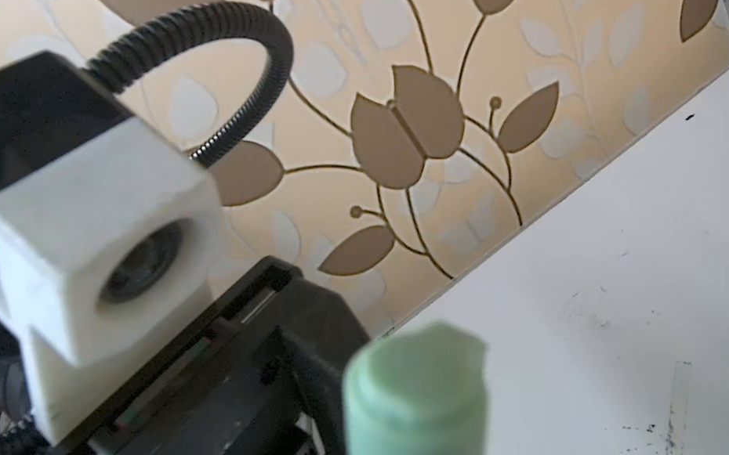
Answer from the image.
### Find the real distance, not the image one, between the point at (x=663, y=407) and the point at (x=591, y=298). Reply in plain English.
Estimated: 0.140 m.

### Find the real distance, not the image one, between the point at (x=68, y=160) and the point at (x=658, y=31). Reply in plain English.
Estimated: 0.812 m.

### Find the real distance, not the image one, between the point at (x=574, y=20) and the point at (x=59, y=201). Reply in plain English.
Estimated: 0.731 m.

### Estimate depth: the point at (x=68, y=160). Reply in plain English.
The point at (x=68, y=160) sits about 0.092 m away.

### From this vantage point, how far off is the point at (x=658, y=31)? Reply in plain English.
0.706 m or so.

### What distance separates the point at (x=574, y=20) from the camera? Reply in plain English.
I'd say 0.682 m.

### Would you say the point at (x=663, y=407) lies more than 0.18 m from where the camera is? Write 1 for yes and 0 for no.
1

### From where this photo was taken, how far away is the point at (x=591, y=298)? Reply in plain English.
Close to 0.530 m.

